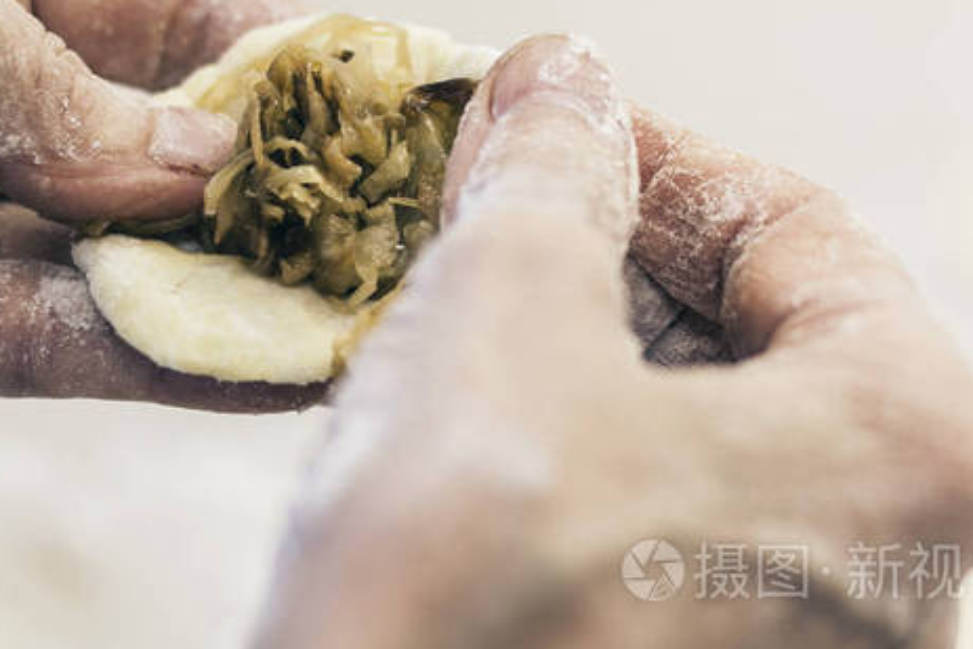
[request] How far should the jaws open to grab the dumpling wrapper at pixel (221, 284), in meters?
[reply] 0.065m
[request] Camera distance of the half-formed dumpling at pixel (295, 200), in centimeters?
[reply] Close to 31.5cm.
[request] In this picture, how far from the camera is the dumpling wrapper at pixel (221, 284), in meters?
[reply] The dumpling wrapper at pixel (221, 284) sits about 0.322m away.
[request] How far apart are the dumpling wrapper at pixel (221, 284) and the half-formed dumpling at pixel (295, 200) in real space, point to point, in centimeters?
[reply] 2.0cm
